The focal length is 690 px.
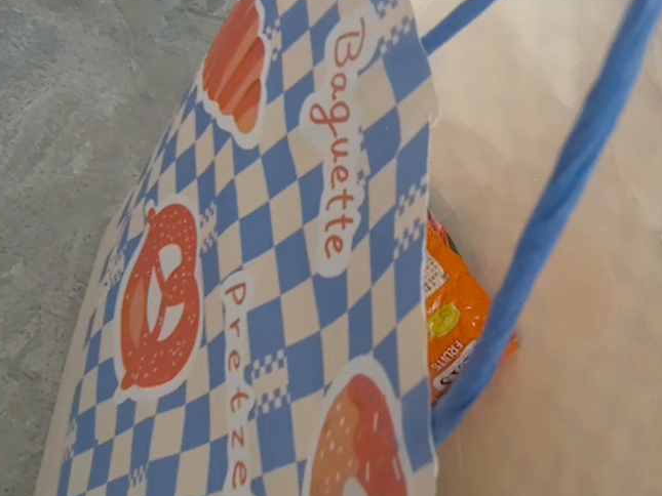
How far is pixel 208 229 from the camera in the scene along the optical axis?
184 mm

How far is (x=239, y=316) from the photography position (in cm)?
16.0

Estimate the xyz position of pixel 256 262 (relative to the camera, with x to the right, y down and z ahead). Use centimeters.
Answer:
(-1.5, 0.2, 15.8)

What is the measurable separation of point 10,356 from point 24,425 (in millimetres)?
31

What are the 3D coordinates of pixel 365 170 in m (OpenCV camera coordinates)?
(0.007, -0.013, 0.125)

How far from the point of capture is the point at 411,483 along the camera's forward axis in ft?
0.32

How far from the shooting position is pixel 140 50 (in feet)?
1.48

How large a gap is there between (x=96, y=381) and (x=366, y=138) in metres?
0.14

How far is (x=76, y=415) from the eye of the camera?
23.8 cm

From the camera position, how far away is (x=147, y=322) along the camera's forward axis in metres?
0.21

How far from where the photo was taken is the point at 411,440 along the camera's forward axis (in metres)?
0.10

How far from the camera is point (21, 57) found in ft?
1.36

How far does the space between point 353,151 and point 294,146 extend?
0.03 meters

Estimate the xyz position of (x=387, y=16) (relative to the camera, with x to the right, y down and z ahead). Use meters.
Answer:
(0.011, -0.041, 0.127)

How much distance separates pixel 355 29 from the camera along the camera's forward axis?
5.41 inches
